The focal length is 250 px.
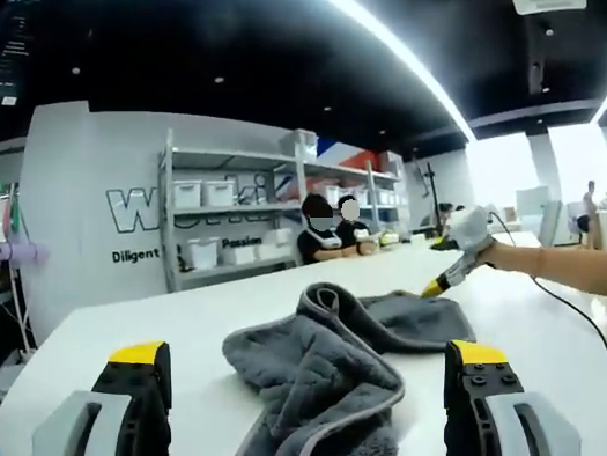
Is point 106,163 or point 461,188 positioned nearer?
point 106,163

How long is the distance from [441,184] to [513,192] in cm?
190.5

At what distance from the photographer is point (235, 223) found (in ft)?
9.412

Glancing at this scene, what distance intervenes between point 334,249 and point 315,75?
2.153 m

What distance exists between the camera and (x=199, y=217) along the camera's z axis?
256.9 cm

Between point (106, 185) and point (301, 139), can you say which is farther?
point (301, 139)

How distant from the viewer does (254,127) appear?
3.210 metres

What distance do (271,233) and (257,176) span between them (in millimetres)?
899

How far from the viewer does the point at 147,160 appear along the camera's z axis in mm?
2203

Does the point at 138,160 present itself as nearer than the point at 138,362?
No

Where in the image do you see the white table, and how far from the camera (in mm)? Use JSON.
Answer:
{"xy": [222, 308], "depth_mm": 606}

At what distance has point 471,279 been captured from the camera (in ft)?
1.697

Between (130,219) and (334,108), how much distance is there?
3056mm

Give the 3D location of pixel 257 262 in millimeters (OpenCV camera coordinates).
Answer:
(-449, 328, 2336)

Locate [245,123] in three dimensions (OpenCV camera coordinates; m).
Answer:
(-0.799, -1.453, 3.121)

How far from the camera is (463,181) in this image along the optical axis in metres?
4.815

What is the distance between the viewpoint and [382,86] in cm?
288.3

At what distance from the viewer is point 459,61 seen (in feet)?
7.106
